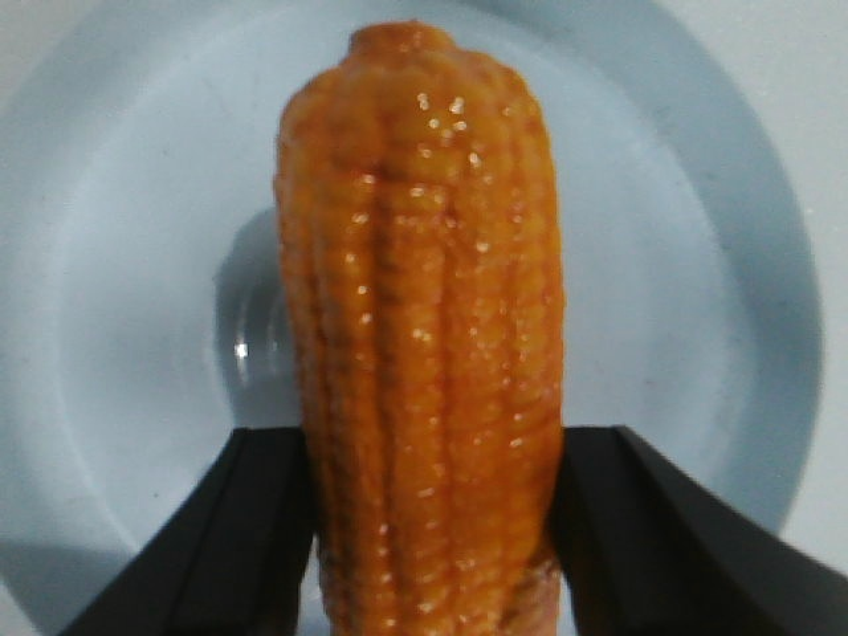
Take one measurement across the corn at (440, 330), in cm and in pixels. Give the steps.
Physical span: about 4.0 cm
Endpoints: (295, 343), (560, 321)
Span in the image = sqrt((560 - 295)^2 + (343 - 321)^2) = 266 px
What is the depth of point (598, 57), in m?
0.153
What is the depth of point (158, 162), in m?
0.146
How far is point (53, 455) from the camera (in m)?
0.143
